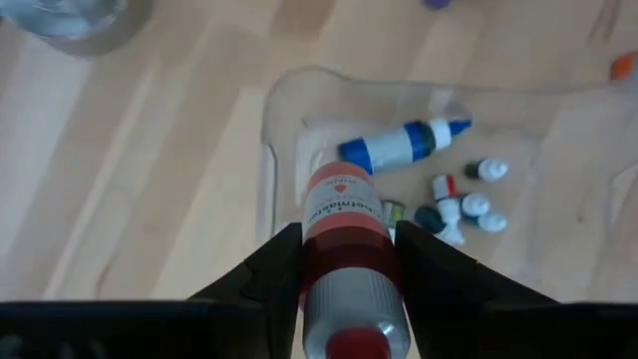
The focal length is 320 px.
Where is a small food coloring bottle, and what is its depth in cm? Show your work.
Pixel: (469, 202)
Edge pixels: (462, 205), (489, 205)
Apparent span = 489 - 462 = 27 px
True span ≈ 2.1 cm
Depth = focal length × true span / apparent span = 320 × 2.1 / 27 = 24.9 cm
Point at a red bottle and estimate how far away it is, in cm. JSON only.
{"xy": [345, 253], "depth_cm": 9.0}
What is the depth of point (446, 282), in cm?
7.0
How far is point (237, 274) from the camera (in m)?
0.069
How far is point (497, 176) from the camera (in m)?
0.266
